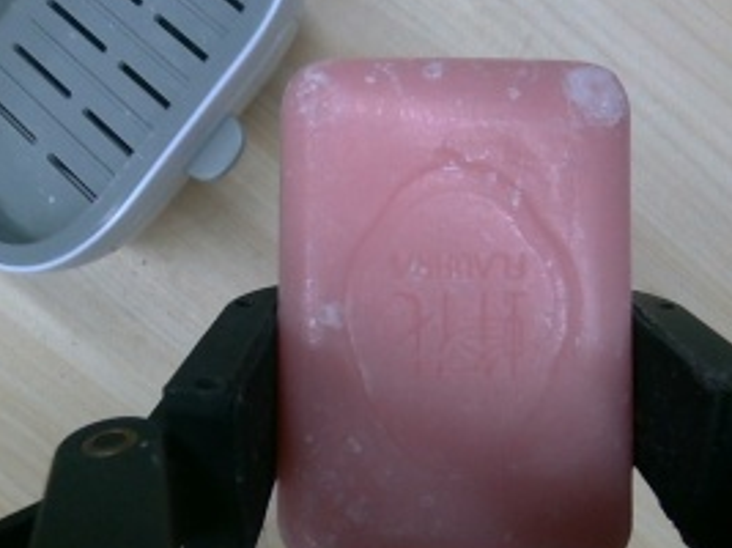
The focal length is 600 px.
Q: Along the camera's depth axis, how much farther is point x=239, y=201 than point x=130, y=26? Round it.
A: 4 cm.
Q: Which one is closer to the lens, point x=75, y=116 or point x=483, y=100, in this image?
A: Point x=483, y=100.
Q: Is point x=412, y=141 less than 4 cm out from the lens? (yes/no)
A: No.
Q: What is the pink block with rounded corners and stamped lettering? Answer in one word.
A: Soap
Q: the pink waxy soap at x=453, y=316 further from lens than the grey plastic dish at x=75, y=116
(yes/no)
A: No.
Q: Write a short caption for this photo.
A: Gripper holding a pink bar of soap
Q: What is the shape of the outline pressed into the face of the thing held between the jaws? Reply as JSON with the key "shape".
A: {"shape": "oval"}
